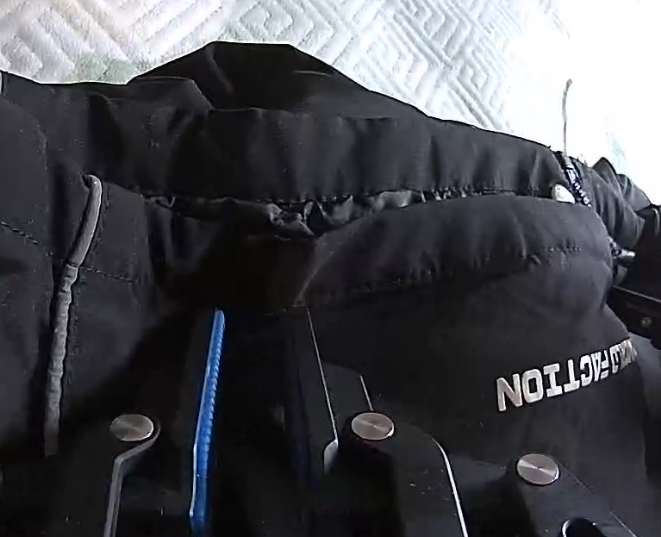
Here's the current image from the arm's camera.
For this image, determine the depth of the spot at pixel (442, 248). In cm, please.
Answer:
15 centimeters.
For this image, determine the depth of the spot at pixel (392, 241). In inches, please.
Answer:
6 inches.
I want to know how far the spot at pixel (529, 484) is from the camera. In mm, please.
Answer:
79 millimeters.
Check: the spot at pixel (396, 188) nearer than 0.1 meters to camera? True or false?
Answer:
False.
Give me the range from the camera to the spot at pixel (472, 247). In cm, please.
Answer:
15 centimeters.
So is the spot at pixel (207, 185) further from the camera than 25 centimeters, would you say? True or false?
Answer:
False.
